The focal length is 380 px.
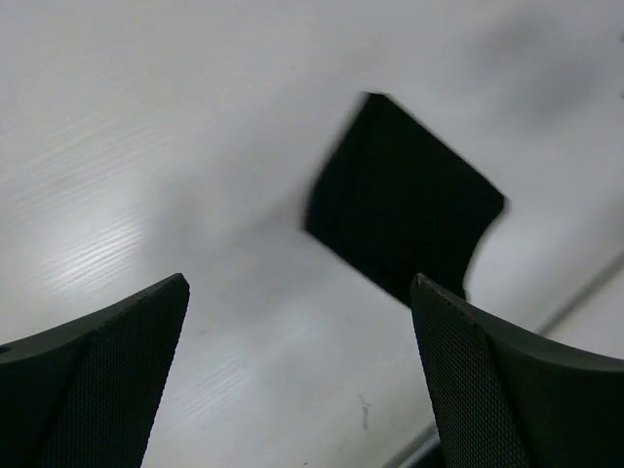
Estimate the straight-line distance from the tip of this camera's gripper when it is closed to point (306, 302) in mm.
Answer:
230

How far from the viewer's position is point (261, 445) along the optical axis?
0.370 m

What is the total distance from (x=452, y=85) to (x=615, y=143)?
272 mm

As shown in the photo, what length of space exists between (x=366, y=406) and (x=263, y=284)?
0.177 metres

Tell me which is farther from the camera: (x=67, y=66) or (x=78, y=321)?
(x=67, y=66)

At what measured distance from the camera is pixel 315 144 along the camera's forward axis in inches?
14.36

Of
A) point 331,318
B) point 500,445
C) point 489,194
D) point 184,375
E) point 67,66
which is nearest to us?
point 500,445

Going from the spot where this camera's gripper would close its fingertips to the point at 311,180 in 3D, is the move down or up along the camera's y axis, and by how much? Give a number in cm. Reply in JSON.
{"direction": "up", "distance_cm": 7.1}

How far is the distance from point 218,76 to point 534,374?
0.335 meters

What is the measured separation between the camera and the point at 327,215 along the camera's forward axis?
0.372m

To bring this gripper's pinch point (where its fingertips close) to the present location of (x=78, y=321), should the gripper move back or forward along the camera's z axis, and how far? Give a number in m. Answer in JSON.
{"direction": "back", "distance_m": 0.053}

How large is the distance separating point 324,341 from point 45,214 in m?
0.267

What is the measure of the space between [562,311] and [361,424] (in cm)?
30.5

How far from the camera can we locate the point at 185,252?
33.3 cm

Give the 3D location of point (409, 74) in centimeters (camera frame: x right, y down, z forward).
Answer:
(10.1, -16.8, 39.3)

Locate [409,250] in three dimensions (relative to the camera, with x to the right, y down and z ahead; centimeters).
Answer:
(10.2, 1.3, 40.1)

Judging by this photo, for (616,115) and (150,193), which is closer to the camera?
(150,193)

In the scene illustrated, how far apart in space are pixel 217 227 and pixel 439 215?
231mm

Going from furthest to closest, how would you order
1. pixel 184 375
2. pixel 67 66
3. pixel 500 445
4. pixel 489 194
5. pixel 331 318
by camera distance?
pixel 489 194 > pixel 331 318 > pixel 184 375 > pixel 67 66 > pixel 500 445

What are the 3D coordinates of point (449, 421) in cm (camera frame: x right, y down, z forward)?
(3.8, 5.0, 10.4)

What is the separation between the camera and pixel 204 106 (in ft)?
1.080

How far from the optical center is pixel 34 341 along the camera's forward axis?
0.084m

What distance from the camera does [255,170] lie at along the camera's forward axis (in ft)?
1.143

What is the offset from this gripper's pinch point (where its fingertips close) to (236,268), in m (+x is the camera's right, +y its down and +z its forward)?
(-0.063, 0.012, 0.199)

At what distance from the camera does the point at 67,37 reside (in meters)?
0.291

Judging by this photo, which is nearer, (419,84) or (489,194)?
(419,84)

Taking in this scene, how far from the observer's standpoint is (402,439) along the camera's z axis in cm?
42.5
